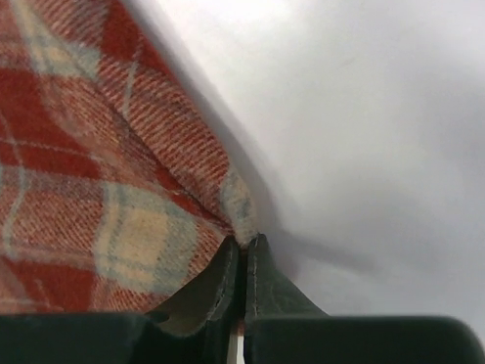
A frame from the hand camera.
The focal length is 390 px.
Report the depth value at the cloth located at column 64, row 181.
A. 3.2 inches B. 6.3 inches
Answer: B.
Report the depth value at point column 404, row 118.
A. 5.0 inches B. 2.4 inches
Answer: A.
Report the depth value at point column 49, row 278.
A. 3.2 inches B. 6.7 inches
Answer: B.
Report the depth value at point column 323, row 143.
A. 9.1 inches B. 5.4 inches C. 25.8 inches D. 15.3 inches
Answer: B.
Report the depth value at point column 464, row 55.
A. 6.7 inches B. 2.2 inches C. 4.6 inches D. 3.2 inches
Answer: C.
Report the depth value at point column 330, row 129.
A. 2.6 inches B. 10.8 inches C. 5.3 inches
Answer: C.
